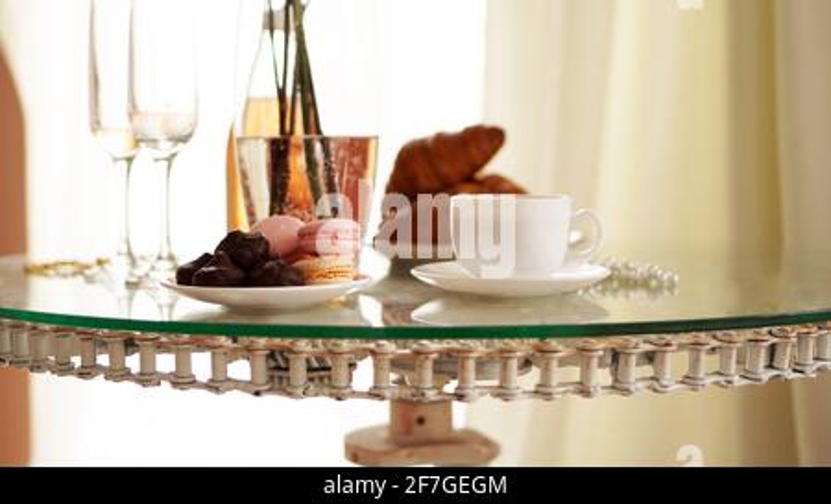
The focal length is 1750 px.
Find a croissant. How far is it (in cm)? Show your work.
Pixel: (444, 161)
Opposite edges: (386, 187), (505, 135)
Size in pixels = sqrt((505 - 386)^2 + (187 - 135)^2) = 130 px
Physical size ≈ 12.2 cm
Depth = focal length * physical size / size in pixels = 1750 * 12.2 / 130 = 164.2 cm
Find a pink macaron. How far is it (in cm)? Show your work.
Pixel: (331, 237)
Opposite edges: (300, 239), (359, 237)
Size in pixels = sqrt((359 - 300)^2 + (239 - 237)^2) = 59 px
Physical size ≈ 4.4 cm
Depth = focal length * physical size / size in pixels = 1750 * 4.4 / 59 = 130.5 cm
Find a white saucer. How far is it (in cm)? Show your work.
Pixel: (268, 296)
Opposite edges: (165, 287), (370, 281)
Size in pixels = sqrt((370 - 165)^2 + (287 - 281)^2) = 205 px
Physical size ≈ 14.2 cm
Depth = focal length * physical size / size in pixels = 1750 * 14.2 / 205 = 121.2 cm
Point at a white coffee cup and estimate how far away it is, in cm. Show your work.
Pixel: (519, 235)
Opposite edges: (451, 231), (602, 239)
Size in pixels = sqrt((602 - 451)^2 + (239 - 231)^2) = 151 px
Physical size ≈ 11.5 cm
Depth = focal length * physical size / size in pixels = 1750 * 11.5 / 151 = 133.3 cm
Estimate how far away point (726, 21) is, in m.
2.093
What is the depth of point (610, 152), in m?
2.208
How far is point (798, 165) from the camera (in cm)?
198.1
